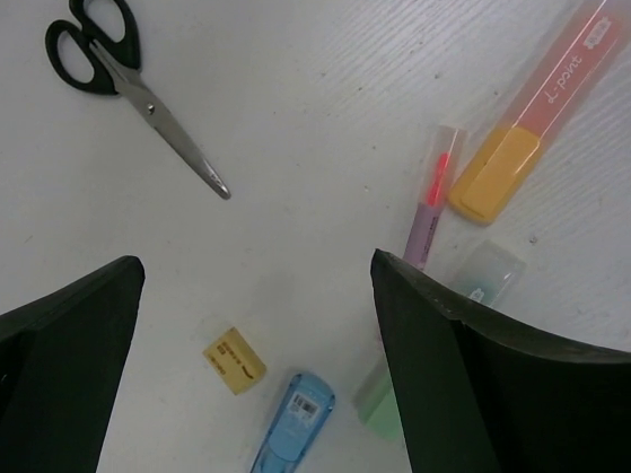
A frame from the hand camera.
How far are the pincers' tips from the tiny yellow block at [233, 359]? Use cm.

13.0 centimeters

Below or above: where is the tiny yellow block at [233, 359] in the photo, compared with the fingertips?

below

